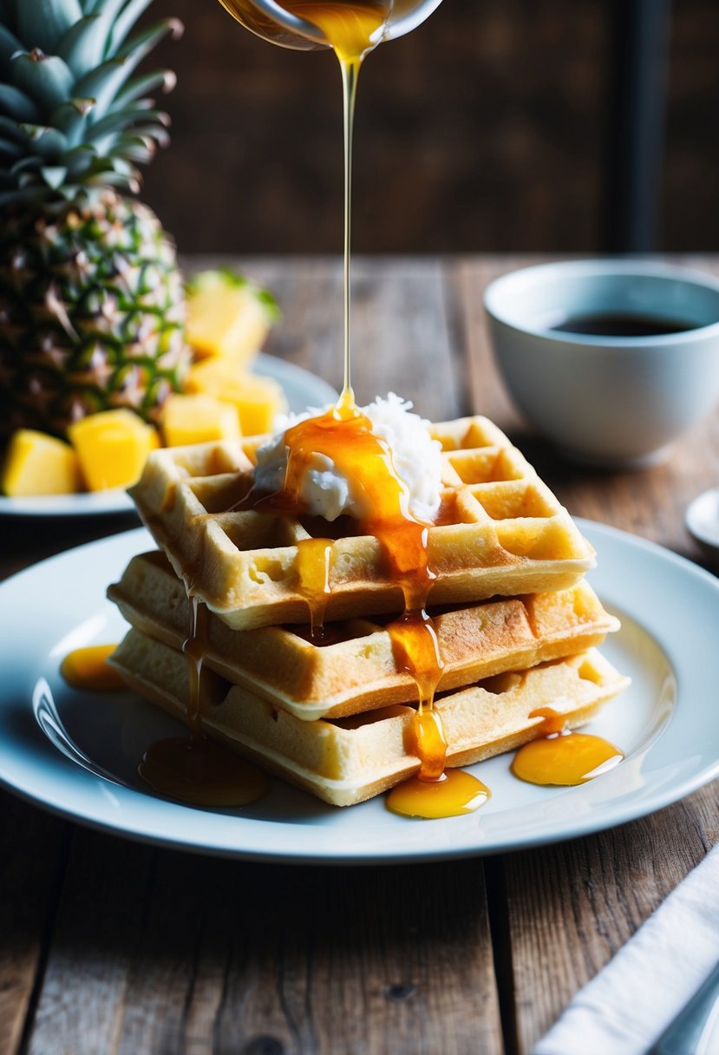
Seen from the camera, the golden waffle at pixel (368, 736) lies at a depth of 19.9 inches.
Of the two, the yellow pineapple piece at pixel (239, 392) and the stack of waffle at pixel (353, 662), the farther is the yellow pineapple piece.
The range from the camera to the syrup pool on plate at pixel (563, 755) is 20.8 inches.
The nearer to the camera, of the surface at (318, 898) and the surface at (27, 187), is the surface at (318, 898).
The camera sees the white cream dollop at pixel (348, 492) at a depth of 20.8 inches.
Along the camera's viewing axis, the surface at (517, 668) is 21.3 inches out.
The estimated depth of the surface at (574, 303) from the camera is 31.2 inches.
